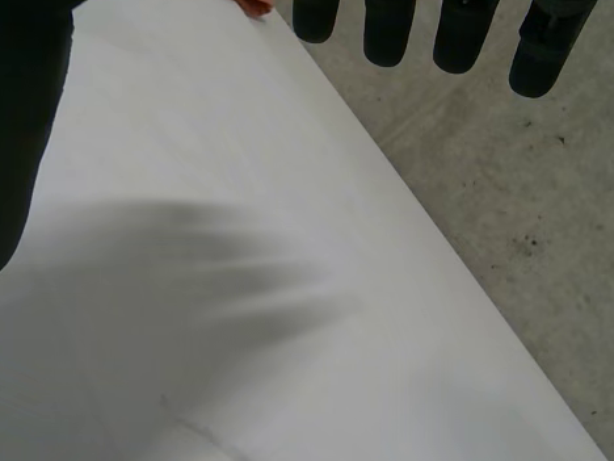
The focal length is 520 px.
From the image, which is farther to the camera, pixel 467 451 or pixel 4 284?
pixel 467 451

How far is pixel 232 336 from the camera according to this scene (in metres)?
0.210

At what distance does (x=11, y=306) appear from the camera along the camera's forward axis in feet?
0.474

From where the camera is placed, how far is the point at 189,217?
24.2 cm

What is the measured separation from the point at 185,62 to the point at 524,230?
42.5cm

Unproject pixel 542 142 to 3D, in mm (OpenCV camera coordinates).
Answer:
(264, -98, 590)

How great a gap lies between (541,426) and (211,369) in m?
0.369

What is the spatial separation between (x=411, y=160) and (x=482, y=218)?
11.4 centimetres

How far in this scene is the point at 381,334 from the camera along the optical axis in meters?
0.318

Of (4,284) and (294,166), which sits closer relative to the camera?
(4,284)

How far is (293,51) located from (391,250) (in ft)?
1.099

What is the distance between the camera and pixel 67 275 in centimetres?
16.7

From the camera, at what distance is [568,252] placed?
22.68 inches

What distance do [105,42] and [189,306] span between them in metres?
0.177

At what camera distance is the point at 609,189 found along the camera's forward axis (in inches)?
21.95

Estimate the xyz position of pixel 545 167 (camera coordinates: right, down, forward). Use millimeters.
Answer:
(267, -70, 588)

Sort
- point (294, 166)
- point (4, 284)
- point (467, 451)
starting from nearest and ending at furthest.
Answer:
1. point (4, 284)
2. point (467, 451)
3. point (294, 166)

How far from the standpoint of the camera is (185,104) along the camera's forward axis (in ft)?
1.040

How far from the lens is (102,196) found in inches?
8.10

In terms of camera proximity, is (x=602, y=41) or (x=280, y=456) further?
(x=602, y=41)

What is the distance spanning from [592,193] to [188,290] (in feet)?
1.670

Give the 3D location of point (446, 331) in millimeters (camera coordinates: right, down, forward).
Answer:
(112, 81, 416)

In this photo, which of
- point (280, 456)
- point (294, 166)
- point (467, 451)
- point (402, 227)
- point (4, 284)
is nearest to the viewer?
point (4, 284)
